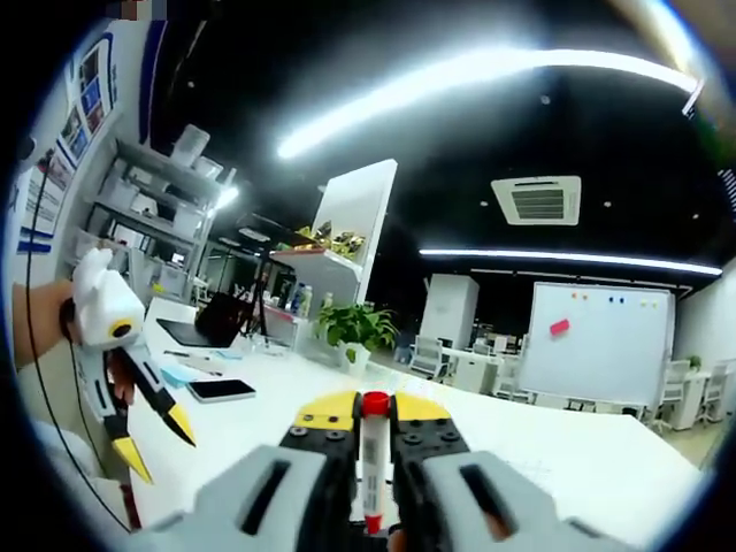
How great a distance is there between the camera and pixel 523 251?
11.929 ft

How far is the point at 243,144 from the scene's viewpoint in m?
2.846

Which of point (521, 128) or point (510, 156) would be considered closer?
point (521, 128)

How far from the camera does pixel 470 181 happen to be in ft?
8.682

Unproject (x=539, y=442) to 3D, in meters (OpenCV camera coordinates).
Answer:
(0.433, 0.445, 0.427)

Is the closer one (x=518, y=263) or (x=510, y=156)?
(x=510, y=156)

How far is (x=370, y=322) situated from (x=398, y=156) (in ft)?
7.488

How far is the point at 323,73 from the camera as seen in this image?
1706 mm

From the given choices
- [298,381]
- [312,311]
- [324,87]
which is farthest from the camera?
[324,87]

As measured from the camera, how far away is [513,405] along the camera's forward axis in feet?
2.682

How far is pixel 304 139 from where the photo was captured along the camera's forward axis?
7.715ft

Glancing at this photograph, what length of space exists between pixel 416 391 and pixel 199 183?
2495mm

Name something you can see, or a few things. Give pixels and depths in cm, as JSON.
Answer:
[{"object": "red marker", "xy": [372, 460], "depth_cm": 10.7}]

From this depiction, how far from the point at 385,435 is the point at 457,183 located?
10.198ft

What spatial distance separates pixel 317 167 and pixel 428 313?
4419mm

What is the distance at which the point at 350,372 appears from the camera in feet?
3.293

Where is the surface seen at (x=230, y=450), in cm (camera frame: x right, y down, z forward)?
(-22.2, 26.0, 24.1)

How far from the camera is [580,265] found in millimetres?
3599
